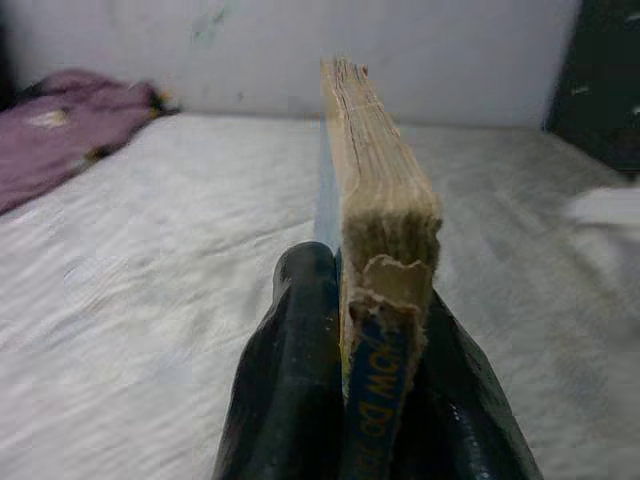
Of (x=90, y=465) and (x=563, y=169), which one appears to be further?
(x=563, y=169)

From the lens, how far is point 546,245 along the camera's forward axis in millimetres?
697

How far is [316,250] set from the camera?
9.8 centimetres

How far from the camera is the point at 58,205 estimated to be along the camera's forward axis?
770 mm

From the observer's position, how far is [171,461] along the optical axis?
0.347 metres

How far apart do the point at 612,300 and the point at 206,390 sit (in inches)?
21.85

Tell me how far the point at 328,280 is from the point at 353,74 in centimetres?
9.2

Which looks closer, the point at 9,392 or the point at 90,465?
the point at 90,465

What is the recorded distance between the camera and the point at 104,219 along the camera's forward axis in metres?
0.726

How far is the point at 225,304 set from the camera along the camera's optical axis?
530mm

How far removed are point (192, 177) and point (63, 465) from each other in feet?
2.152

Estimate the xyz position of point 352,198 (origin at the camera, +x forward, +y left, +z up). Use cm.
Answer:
(6.3, -0.5, 0.6)

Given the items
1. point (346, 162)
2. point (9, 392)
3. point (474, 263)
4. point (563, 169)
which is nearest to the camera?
point (346, 162)

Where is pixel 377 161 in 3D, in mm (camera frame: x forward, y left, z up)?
(75, -10, 14)

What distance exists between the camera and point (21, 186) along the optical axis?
80.8cm

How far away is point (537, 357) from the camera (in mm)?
470

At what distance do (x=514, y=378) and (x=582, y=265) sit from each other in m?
0.312

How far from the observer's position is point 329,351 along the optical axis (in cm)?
6.4

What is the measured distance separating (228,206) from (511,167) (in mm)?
711

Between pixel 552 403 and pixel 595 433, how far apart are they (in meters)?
0.041

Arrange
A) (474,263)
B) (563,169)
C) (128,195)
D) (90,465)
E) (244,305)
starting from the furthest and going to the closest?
(563,169), (128,195), (474,263), (244,305), (90,465)

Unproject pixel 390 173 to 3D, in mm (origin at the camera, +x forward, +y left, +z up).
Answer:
(71, -12, 12)
